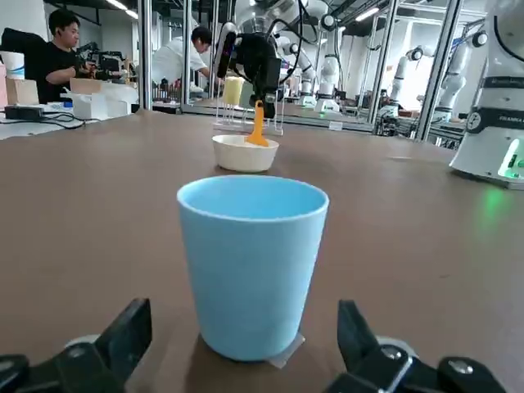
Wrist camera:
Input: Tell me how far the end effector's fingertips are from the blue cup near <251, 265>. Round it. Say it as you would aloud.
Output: Three centimetres
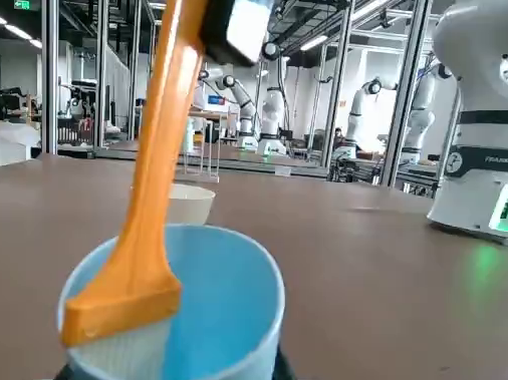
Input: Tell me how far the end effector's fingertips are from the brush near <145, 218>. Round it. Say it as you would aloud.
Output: Eight centimetres
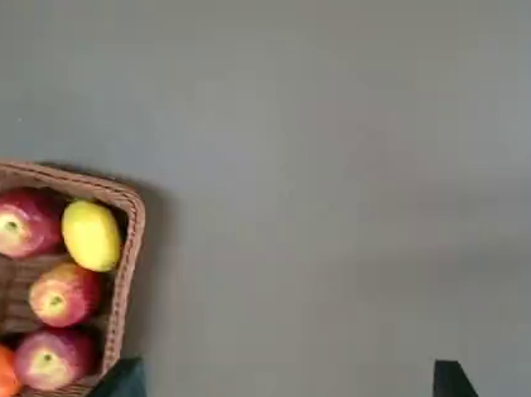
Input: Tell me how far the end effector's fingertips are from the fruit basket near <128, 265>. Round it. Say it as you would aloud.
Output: Forty-four centimetres
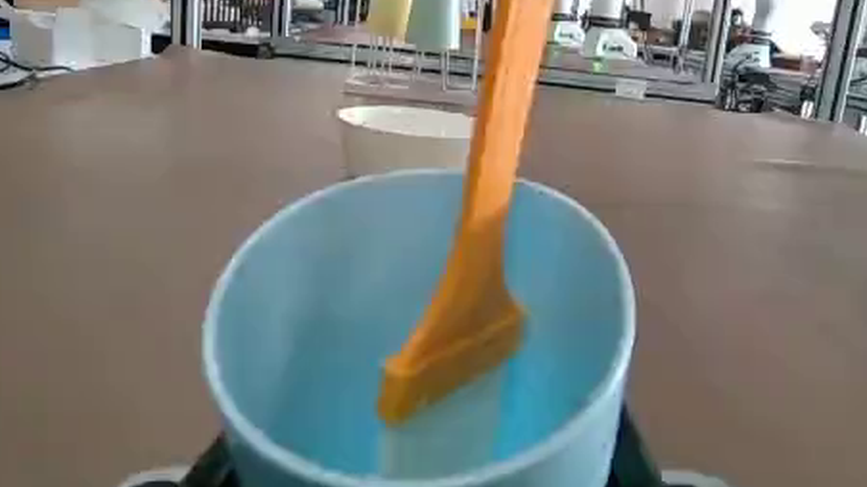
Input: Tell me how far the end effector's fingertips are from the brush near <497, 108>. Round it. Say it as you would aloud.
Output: Seven centimetres
